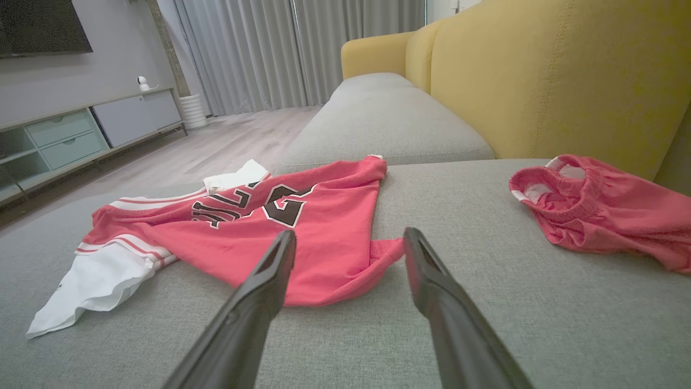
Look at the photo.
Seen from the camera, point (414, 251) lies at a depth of ninety-three millimetres.
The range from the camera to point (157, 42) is two thousand eight hundred ninety-seven millimetres.
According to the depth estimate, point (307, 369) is one hundred eighty millimetres from the camera.
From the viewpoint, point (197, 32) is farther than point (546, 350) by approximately three thousand one hundred seventeen millimetres.
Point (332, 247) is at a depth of two hundred forty-five millimetres.
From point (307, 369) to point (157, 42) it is four thousand seventeen millimetres.
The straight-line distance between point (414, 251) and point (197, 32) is four thousand four hundred nine millimetres.
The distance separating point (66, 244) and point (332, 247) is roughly three hundred eighty-seven millimetres.
